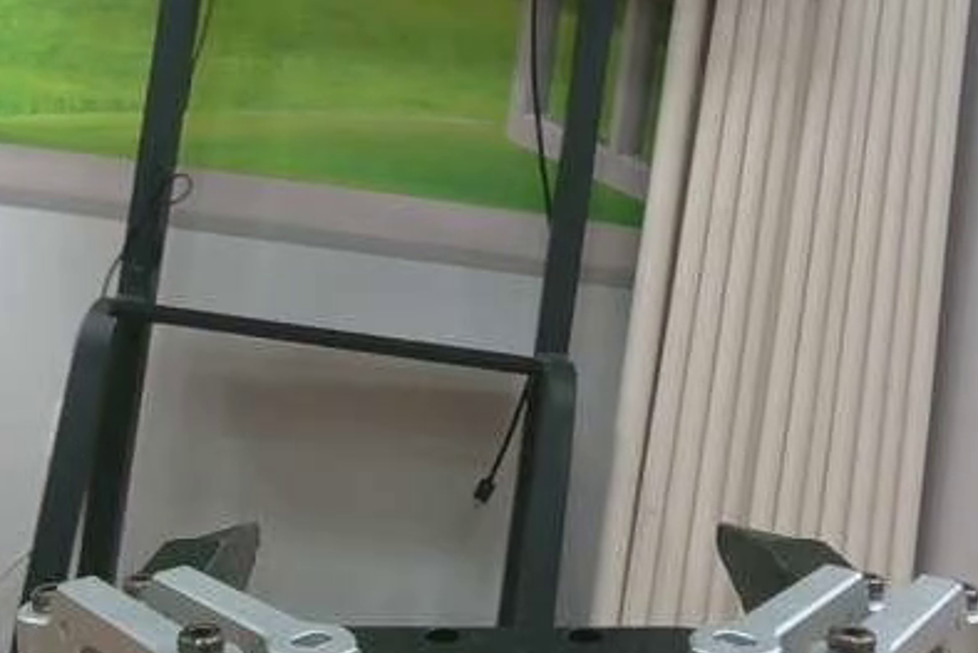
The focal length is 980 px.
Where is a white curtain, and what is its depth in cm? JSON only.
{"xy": [793, 165], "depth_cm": 119.2}
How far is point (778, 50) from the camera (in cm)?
118.8
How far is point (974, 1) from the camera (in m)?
1.233
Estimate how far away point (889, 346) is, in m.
1.187
